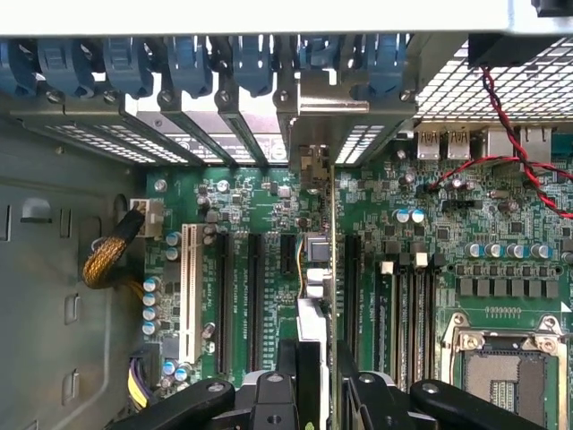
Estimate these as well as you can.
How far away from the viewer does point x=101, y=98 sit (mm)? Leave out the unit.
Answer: 123
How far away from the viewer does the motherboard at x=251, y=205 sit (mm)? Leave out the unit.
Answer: 231
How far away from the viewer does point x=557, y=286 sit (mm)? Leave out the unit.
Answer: 214
